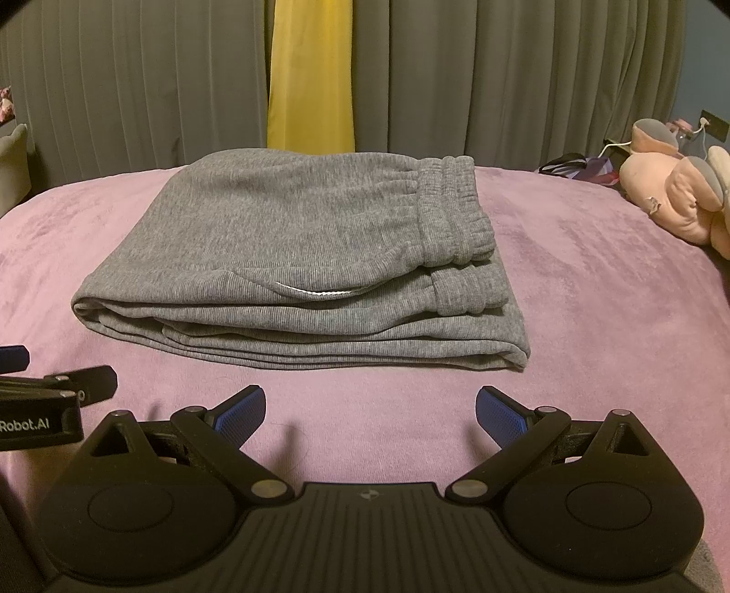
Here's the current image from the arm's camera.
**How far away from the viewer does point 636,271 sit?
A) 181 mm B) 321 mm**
B

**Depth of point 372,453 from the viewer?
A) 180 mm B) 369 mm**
A

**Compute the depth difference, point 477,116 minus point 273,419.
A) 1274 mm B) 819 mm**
B

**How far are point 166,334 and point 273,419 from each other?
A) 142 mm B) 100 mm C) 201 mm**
B

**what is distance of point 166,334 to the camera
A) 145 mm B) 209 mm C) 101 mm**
B

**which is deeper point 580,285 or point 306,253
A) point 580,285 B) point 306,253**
A

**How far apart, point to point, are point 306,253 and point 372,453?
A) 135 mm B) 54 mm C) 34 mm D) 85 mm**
A

